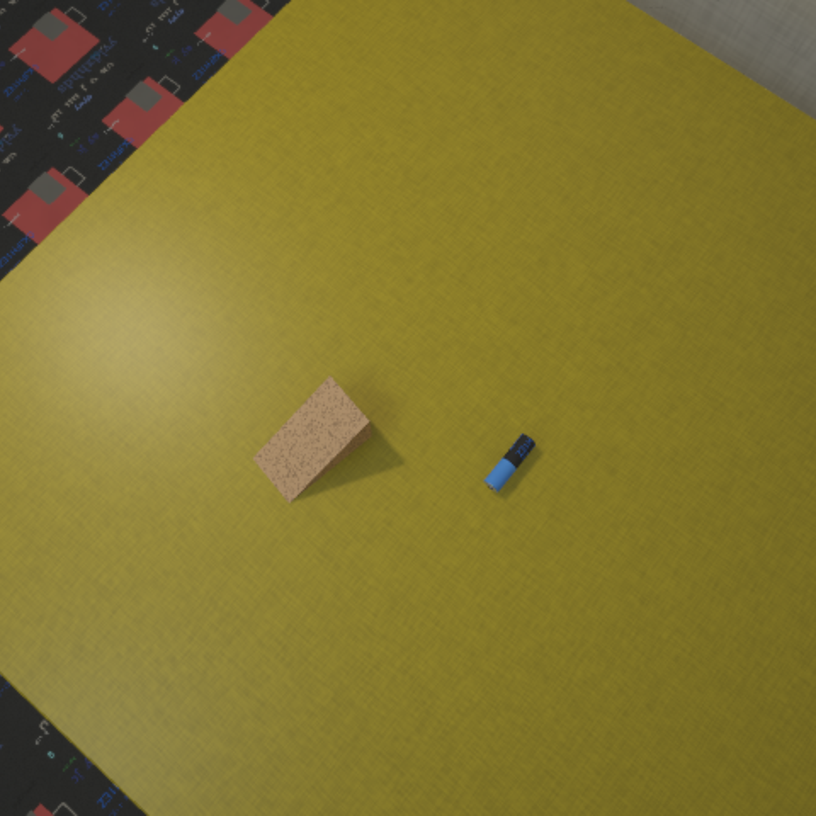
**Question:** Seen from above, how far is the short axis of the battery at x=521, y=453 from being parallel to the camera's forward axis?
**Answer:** 51 degrees

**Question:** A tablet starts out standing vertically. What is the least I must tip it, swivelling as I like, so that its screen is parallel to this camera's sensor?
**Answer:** 74 degrees

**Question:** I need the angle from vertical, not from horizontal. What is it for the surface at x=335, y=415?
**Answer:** 62 degrees

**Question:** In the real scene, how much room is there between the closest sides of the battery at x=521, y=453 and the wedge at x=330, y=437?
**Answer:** 97 millimetres

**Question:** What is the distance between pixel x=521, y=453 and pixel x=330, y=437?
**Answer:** 150 millimetres

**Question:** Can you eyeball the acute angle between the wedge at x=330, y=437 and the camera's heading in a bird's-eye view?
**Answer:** 48 degrees

